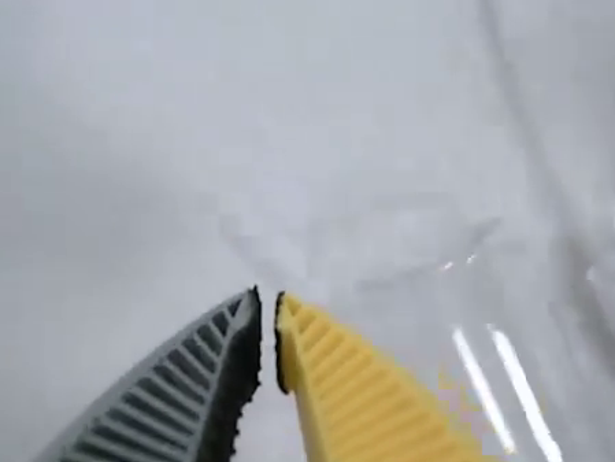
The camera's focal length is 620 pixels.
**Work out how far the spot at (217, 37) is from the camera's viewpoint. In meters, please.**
0.208 m

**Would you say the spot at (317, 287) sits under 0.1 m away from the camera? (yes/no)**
No

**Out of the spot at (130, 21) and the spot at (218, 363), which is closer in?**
The spot at (218, 363)

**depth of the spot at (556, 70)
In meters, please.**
0.191 m

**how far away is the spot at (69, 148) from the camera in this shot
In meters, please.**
0.220 m

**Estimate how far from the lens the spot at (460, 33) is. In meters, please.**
0.195 m

